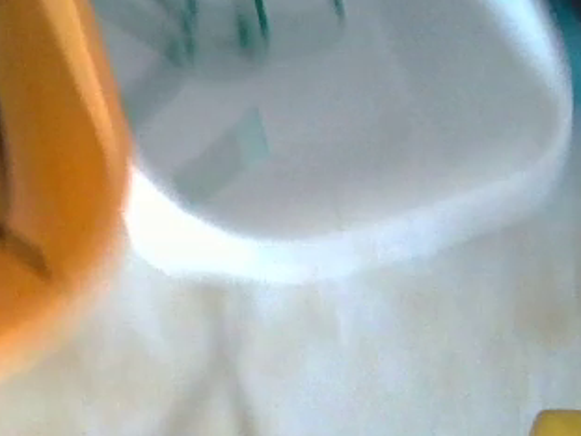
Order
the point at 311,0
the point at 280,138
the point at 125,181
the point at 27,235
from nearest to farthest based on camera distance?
the point at 125,181
the point at 27,235
the point at 280,138
the point at 311,0

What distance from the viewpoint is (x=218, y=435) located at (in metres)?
0.24

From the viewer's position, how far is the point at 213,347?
244mm

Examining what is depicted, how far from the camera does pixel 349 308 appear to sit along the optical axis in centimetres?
27.1

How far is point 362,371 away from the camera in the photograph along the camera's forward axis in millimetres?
267

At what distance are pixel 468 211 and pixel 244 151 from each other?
98mm

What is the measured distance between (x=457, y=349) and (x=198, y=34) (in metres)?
0.15

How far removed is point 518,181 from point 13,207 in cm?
16.6

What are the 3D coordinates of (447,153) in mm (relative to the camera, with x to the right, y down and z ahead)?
(60, -25, 296)

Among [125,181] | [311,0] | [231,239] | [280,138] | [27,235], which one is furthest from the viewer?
[311,0]

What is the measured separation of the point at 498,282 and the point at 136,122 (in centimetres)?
15.6

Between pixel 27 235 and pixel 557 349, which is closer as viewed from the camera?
pixel 27 235

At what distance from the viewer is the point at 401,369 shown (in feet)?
0.90

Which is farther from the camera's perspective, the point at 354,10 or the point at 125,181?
the point at 354,10

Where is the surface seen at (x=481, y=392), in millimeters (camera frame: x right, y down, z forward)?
(69, 64, 285)

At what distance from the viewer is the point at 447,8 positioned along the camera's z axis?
0.29 metres

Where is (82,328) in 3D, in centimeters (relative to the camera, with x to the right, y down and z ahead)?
(-6.6, 3.5, 22.7)

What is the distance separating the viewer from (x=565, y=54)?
0.27 meters

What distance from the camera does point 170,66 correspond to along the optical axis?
0.868 ft

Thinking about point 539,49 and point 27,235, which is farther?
point 539,49

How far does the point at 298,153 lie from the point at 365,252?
0.04 meters

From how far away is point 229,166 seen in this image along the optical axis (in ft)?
0.87

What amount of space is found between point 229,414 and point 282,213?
7.3cm
